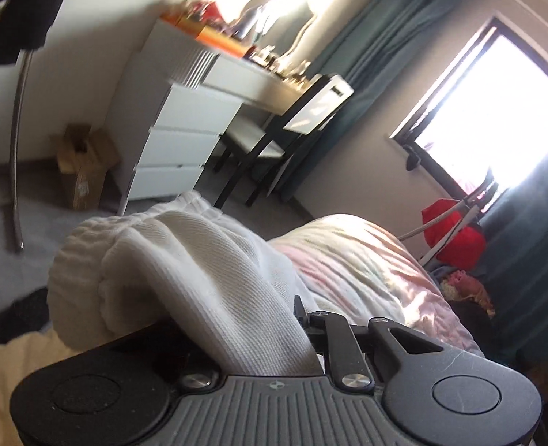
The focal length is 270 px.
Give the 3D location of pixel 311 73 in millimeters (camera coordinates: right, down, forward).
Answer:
(262, -1067, 1728)

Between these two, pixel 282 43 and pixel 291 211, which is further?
pixel 291 211

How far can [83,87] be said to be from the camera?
0.831 metres

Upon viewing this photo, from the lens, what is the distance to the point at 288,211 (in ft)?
6.682

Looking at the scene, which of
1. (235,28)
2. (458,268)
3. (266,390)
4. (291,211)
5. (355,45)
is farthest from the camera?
(291,211)

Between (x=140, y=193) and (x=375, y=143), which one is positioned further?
(x=375, y=143)

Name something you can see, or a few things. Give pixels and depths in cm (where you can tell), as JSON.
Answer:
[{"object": "brown cardboard box", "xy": [80, 164], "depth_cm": 84.5}, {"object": "pale pink quilted bed", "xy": [365, 266], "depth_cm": 52.8}, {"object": "cream-white ribbed cotton trousers", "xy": [209, 274]}]

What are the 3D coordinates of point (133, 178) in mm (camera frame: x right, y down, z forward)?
(-551, -178, 960)

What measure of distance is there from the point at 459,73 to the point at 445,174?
78.4 centimetres

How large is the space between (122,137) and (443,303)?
1.298 meters

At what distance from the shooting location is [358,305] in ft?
1.372

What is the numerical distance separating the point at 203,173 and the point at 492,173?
5.378 ft

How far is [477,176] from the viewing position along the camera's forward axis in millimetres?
1477

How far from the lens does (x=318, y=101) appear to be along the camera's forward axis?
1.191m

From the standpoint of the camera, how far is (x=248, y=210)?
1734 millimetres

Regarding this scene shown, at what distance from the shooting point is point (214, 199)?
158.4 centimetres

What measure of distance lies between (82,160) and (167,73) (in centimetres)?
47.6

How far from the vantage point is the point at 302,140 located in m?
1.533
